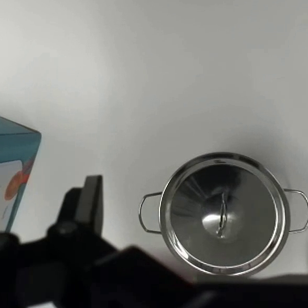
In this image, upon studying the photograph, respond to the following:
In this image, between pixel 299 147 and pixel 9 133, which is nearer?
pixel 9 133

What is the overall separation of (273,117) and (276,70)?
44 mm

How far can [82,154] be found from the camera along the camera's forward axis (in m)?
0.383

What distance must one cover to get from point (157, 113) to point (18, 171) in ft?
0.470

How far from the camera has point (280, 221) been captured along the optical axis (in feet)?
0.990

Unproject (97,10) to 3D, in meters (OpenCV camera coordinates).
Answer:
(-0.056, -0.141, 0.372)

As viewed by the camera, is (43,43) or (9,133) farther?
(43,43)

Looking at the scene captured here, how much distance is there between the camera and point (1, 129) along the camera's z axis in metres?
0.327

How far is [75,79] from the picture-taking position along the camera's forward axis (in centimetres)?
37.8

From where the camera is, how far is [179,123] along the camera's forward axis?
37.2 centimetres

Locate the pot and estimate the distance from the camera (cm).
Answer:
(226, 215), 31.7 cm

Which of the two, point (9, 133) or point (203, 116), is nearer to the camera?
point (9, 133)

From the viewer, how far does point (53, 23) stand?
377 millimetres

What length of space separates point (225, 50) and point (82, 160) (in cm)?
17.4

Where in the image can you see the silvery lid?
(202, 239)

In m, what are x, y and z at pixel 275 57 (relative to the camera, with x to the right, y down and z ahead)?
(0.111, -0.089, 0.360)

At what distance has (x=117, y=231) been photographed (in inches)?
15.15

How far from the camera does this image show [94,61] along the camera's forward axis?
1.232ft

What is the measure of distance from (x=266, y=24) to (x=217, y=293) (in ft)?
1.062
